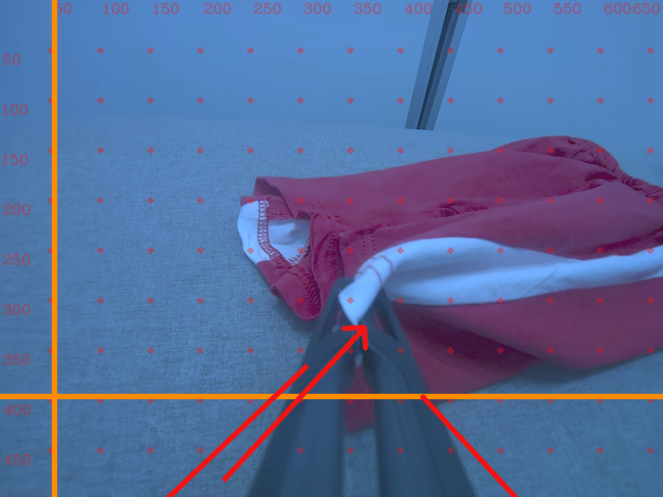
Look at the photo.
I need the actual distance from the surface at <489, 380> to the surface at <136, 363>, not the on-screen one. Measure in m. Going straight from the surface at <489, 380> to the surface at <136, 363> covers 0.145 m.
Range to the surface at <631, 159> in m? The surface at <631, 159> is at a depth of 0.396 m.
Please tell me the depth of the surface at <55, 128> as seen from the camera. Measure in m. The estimated depth of the surface at <55, 128> from the camera is 0.299 m.
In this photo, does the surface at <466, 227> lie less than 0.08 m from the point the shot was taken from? no
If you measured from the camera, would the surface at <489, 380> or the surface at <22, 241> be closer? Looking at the surface at <489, 380> and the surface at <22, 241>, what sits nearer the lens is the surface at <489, 380>.
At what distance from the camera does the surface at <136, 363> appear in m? Looking through the camera, the surface at <136, 363> is about 0.140 m away.
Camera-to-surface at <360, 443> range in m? In this image, the depth of the surface at <360, 443> is roughly 0.126 m.
